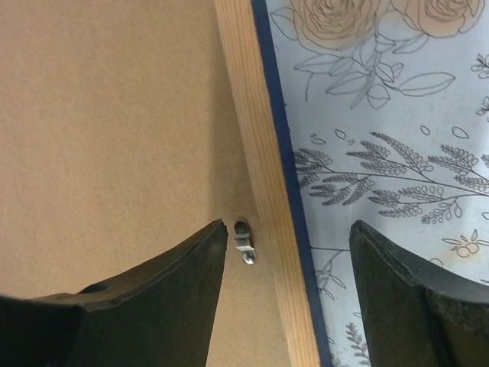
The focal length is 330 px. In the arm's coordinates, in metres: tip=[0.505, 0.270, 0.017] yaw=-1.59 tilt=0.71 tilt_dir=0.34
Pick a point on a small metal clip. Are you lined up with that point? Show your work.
Small metal clip: at (241, 227)
Where the gripper would land if it went straight down: (287, 227)
Gap right in the image ≈ -0.025 m
Gap up in the image ≈ -0.004 m
Image right, in the arm's axes = (cos(yaw), sin(yaw)) = (cos(-1.59), sin(-1.59)) = (-0.019, -1.000)
Image up, in the arm's axes = (-sin(yaw), cos(yaw)) = (1.000, -0.019)
Move = gap right × image right + gap up × image up = -0.025 × (-0.019, -1.000) + (-0.004) × (1.000, -0.019) = (-0.004, 0.025) m
New position = tip + move = (0.505, 0.270) + (-0.004, 0.025) = (0.501, 0.295) m
Length of the move = √((-0.004)² + 0.025²) = 0.025 m
Lined up (within 0.02 m)? 0.025 ≥ 0.02, so no
